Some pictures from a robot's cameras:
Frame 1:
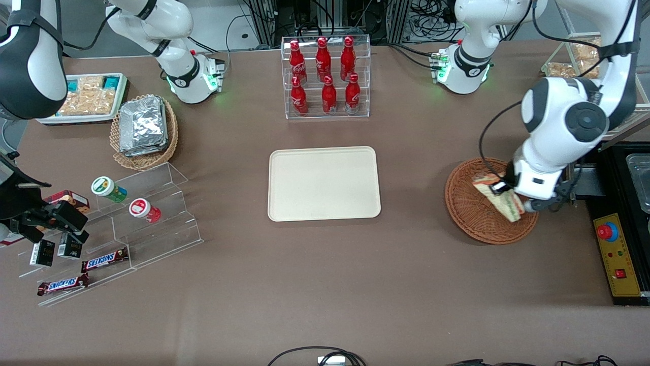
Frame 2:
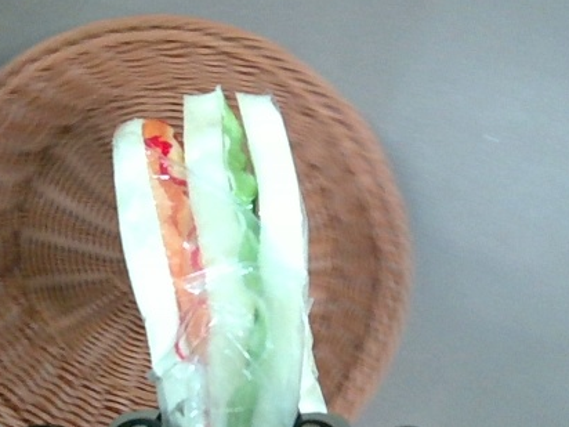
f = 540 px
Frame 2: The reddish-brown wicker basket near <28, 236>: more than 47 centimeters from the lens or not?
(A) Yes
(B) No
(B) No
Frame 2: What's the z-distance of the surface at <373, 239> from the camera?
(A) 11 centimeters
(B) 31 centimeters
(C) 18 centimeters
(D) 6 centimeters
(B) 31 centimeters
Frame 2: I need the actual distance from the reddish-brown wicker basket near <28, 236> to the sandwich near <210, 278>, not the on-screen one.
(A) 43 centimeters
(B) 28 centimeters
(B) 28 centimeters
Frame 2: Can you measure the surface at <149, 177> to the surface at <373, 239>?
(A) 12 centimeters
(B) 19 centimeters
(B) 19 centimeters
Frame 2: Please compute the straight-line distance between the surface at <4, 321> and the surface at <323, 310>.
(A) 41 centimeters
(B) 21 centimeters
(B) 21 centimeters
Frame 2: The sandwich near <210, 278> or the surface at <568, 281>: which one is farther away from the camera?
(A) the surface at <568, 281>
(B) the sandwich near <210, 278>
(A) the surface at <568, 281>
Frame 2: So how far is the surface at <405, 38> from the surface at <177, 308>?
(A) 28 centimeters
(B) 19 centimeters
(A) 28 centimeters
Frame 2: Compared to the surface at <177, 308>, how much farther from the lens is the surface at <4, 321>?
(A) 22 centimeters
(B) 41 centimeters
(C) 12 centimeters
(A) 22 centimeters
